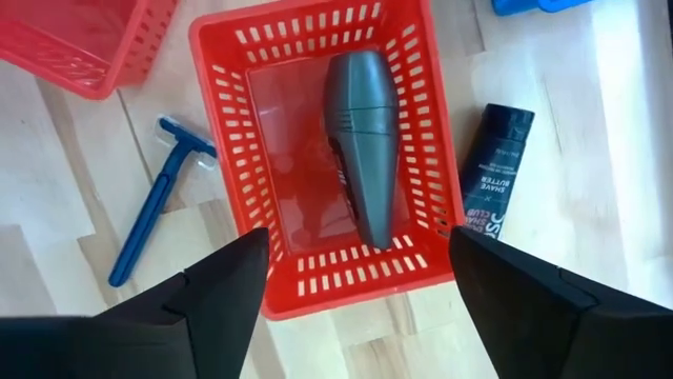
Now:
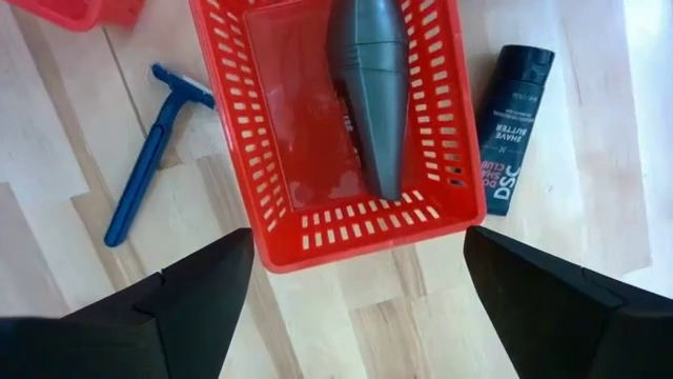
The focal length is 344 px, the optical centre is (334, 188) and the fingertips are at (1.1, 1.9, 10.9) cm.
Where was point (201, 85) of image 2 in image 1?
[204, 137]
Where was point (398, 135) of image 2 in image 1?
[388, 187]
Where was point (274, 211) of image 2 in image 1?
[272, 256]
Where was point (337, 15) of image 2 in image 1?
[332, 80]
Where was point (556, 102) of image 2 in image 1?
[538, 155]
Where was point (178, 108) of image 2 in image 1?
[183, 158]
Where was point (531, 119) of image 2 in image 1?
[513, 172]
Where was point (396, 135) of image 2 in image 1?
[387, 187]
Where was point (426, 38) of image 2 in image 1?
[415, 100]
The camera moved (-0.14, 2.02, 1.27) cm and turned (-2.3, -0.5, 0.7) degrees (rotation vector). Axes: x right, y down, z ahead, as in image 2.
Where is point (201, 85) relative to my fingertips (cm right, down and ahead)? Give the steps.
In image 1: (204, 137)
Lens distortion: small
Without the rotation = (204, 137) rotated by (2.3, 0.5, -0.7) degrees = (206, 125)
Disparity in y = 125 - 85 = 40 px
Pixels from centre = 125 - 188 = -63 px
Depth = (focal length * move down - pixels from centre * move ahead) / disparity = (344 * 2.02 - (-63) * 1.27) / 40 = (694.88 - (-80.01)) / 40 = 774.89 / 40 = 19.4 cm
Right of the camera = (x - centre x) * depth / focal length = (201 - 334) * 19.4 / 344 = -7.5 cm
Down from the camera = (y - centre y) * depth / focal length = (85 - 188) * 19.4 / 344 = -5.8 cm
Offset = (right, down, depth) - fingertips = (-7.5, -5.8, 19.4) - (1.1, 1.9, 10.9) = (-8.6, -7.7, 8.5) cm
Would closing now pinch that exact spot? no
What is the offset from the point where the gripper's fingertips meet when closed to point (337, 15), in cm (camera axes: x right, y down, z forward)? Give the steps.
In image 1: (332, 80)
Lens distortion: small
Without the rotation = (332, 80) rotated by (2.3, 0.5, -0.7) degrees = (334, 65)
Disparity in y = 65 - 15 = 50 px
Pixels from centre = 65 - 188 = -123 px
Depth = (focal length * move down - pixels from centre * move ahead) / disparity = (344 * 2.02 - (-123) * 1.27) / 50 = (694.88 - (-156.21)) / 50 = 851.09 / 50 = 17.0 cm
Right of the camera = (x - centre x) * depth / focal length = (337 - 334) * 17.0 / 344 = 0.1 cm
Down from the camera = (y - centre y) * depth / focal length = (15 - 188) * 17.0 / 344 = -8.5 cm
Offset = (right, down, depth) - fingertips = (0.1, -8.5, 17.0) - (1.1, 1.9, 10.9) = (-1.0, -10.4, 6.1) cm
Would closing now pinch that exact spot? no
